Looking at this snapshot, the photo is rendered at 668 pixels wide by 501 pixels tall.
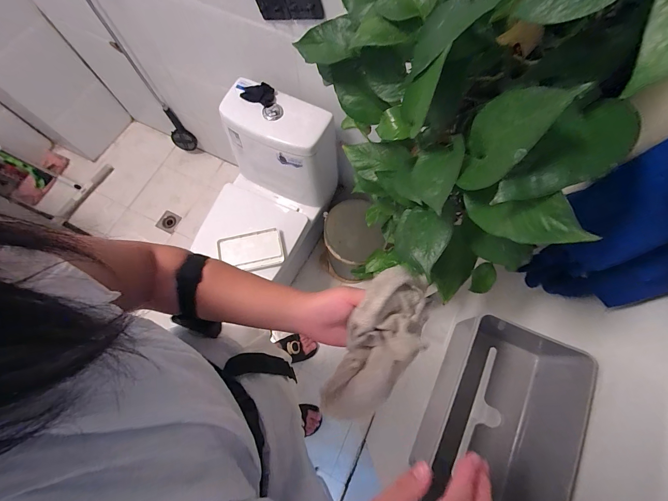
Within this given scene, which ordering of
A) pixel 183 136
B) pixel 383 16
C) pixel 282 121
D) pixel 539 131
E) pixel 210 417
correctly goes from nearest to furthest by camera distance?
pixel 539 131 → pixel 210 417 → pixel 383 16 → pixel 282 121 → pixel 183 136

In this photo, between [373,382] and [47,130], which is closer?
[373,382]

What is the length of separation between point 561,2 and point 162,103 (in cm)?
172.6

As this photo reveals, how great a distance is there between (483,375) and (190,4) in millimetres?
1214

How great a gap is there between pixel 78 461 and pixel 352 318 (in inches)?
10.47

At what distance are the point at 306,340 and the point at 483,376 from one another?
1.07m

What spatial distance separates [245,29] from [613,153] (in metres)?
1.01

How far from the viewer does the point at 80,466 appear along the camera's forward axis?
16.4 centimetres

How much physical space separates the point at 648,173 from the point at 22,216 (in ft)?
6.99

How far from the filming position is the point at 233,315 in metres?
0.39

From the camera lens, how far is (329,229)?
121.6 centimetres

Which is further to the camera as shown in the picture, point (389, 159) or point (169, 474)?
point (389, 159)

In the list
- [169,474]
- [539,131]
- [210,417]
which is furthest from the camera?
[210,417]

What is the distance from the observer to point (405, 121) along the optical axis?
0.991ft

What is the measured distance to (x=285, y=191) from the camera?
1.24 meters

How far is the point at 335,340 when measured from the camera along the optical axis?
0.40 meters

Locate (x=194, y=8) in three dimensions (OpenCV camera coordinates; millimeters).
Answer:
(-420, -728, 905)

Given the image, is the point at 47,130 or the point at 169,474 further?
the point at 47,130

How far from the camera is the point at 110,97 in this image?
162.5 centimetres

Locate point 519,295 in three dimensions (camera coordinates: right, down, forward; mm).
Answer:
(326, 79, 529)

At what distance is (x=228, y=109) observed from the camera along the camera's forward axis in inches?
36.63

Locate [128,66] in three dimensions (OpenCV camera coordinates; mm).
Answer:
(-920, -823, 1350)

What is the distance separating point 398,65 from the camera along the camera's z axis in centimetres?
30.1
